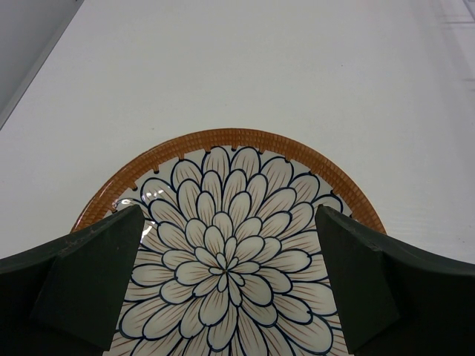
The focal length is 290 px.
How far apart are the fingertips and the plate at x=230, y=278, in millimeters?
Roughly 67 millimeters.
